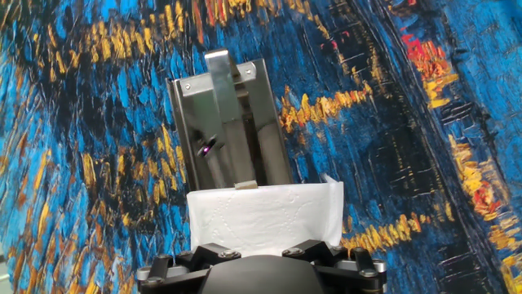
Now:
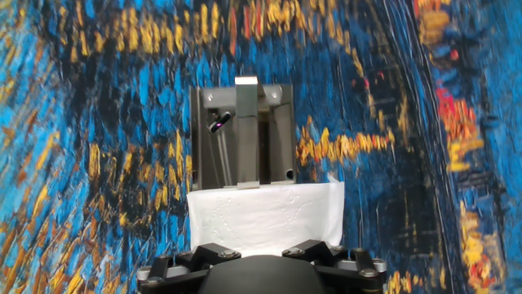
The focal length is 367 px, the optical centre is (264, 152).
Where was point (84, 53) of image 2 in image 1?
[62, 71]
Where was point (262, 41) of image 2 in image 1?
[227, 25]
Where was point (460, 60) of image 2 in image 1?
[418, 4]
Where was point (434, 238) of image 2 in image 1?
[431, 175]
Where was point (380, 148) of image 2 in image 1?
[360, 101]
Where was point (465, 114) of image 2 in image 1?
[434, 53]
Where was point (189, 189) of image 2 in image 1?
[185, 178]
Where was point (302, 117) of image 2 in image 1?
[279, 88]
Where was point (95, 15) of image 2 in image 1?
[67, 35]
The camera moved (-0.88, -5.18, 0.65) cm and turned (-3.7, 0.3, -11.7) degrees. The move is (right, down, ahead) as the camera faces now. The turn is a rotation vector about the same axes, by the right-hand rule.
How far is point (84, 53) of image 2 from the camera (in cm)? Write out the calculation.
Same point in image 1: (62, 71)
Lens distortion: small
With the camera's turn undone = (62, 71) rotated by (3.7, -0.3, 11.7) degrees = (79, 5)
Parallax in y = 5 − 53 = -48 px
Pixels from centre = 5 − 152 = -147 px
Depth = (focal length × move down − pixels from centre × move ahead) / parallax = (367 × (-5.18) − (-147) × 0.65) / (-48) = (-1901.06 − (-95.55)) / (-48) = -1805.51 / (-48) = 37.6 cm
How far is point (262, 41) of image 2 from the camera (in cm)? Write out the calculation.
Same point in image 1: (227, 25)
Lens distortion: small
With the camera's turn undone = (227, 25) rotated by (3.7, -0.3, 11.7) degrees = (254, -7)
Parallax in y = -7 − 41 = -48 px
Pixels from centre = -7 − 152 = -159 px
Depth = (focal length × move down − pixels from centre × move ahead) / parallax = (367 × (-5.18) − (-159) × 0.65) / (-48) = (-1901.06 − (-103.35)) / (-48) = -1797.71 / (-48) = 37.5 cm
